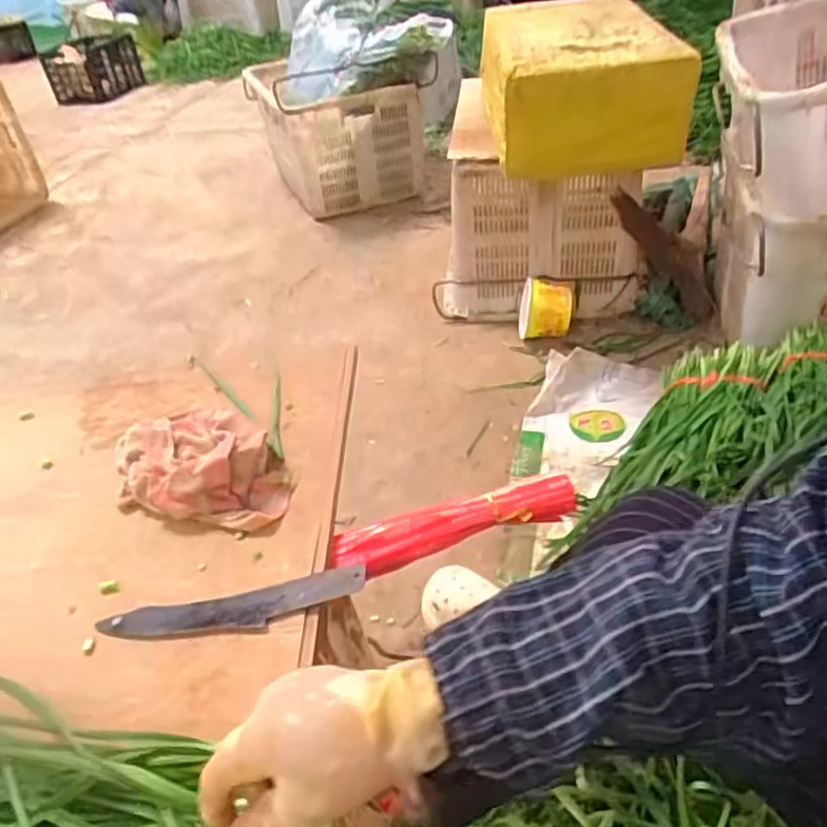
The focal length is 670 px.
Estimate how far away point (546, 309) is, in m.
1.423
